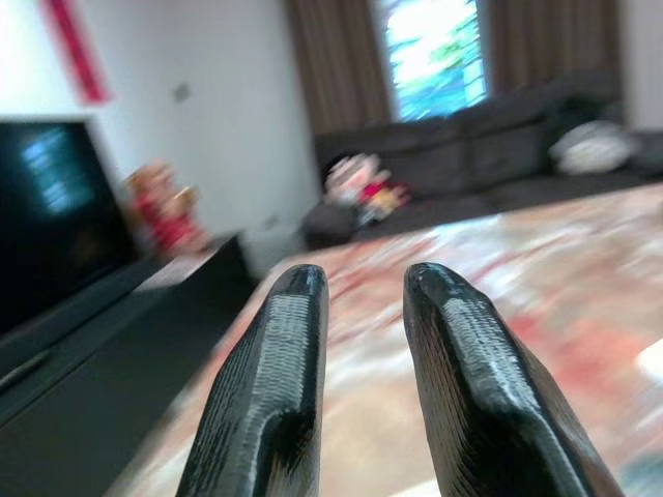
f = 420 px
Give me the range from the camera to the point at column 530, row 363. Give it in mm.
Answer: 61
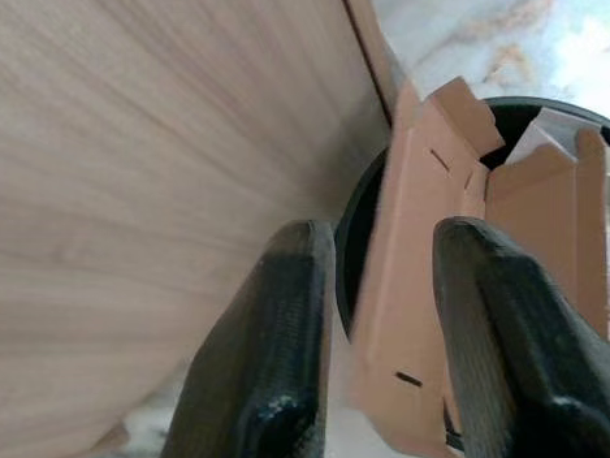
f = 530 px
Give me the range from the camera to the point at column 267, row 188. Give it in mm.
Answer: 496
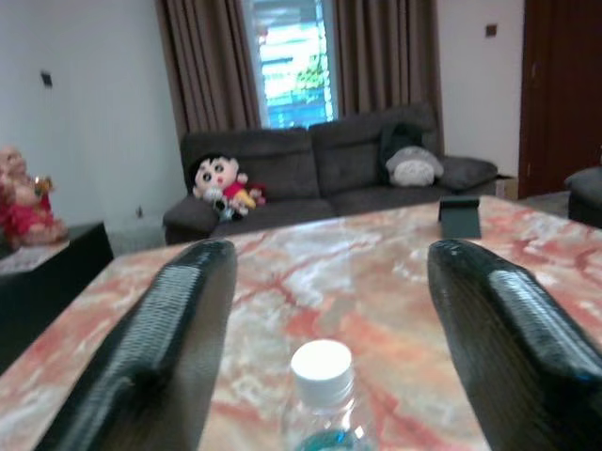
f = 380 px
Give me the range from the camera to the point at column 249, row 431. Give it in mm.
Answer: 317
